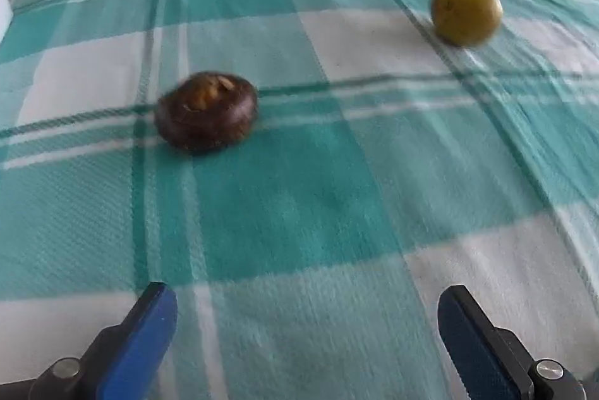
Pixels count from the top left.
(1) If you read the image row by row starting at the top edge, which of the yellow-green round fruit located at (465, 10) or the dark brown round fruit located at (206, 111) comes up first?
Solution: the yellow-green round fruit
(2) Were the dark brown round fruit located at (206, 111) swapped with the yellow-green round fruit located at (465, 10), would the dark brown round fruit located at (206, 111) move toward the left side of the frame?
Solution: no
(3) If the photo were read like a map with north at the top, which of the dark brown round fruit located at (206, 111) or the yellow-green round fruit located at (465, 10) would be further south?
Solution: the dark brown round fruit
(4) To guide a person at the camera from the dark brown round fruit located at (206, 111) to the yellow-green round fruit located at (465, 10), do I say go left or right?
Solution: right
